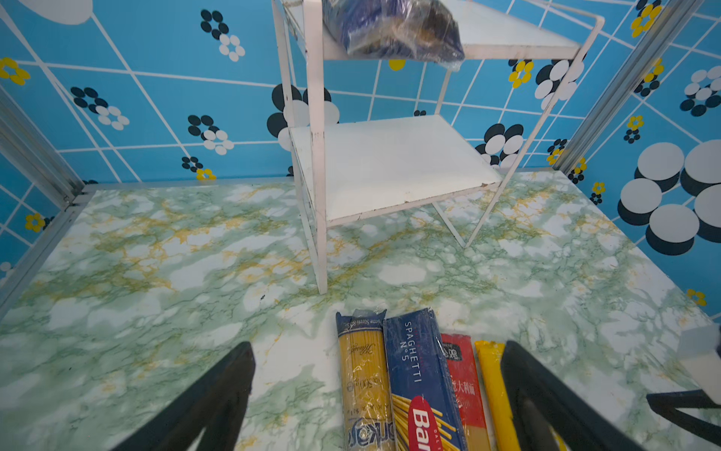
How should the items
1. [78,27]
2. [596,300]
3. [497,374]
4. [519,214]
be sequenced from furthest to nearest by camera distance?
[519,214] → [596,300] → [78,27] → [497,374]

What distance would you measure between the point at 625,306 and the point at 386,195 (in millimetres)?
486

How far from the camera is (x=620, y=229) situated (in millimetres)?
590

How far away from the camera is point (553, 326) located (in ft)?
1.357

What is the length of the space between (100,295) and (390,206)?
0.433 m

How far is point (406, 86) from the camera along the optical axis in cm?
52.4

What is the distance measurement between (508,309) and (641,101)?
0.579 meters

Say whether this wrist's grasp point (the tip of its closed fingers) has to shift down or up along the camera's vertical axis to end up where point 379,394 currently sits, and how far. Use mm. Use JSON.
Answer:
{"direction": "down", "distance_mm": 153}

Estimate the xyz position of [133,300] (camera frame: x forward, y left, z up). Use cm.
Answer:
(36.3, 35.1, -12.3)

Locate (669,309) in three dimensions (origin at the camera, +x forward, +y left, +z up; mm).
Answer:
(459, -534, -174)

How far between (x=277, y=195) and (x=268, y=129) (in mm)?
127

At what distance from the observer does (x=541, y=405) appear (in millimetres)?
73

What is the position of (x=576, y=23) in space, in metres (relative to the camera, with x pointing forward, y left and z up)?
(0.505, -0.401, 0.349)

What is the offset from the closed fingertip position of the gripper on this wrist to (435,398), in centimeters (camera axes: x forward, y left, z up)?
(18.4, -6.5, -14.4)

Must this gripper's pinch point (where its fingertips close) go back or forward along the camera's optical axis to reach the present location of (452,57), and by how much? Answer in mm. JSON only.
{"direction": "forward", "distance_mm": 69}

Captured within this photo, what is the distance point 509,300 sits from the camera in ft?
1.428

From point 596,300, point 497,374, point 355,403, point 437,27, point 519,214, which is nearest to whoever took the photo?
point 437,27

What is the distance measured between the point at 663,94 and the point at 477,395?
0.714 m

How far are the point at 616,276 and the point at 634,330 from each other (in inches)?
4.17

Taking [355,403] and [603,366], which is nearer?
[355,403]

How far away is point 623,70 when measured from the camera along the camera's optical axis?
58.9cm

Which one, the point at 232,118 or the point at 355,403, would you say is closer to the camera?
the point at 355,403

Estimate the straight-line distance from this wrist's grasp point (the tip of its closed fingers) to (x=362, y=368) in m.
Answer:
0.257

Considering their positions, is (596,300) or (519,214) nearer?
(596,300)

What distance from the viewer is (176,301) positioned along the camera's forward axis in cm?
36.9

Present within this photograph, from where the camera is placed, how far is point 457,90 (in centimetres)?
55.4

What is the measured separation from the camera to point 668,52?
53.7 centimetres
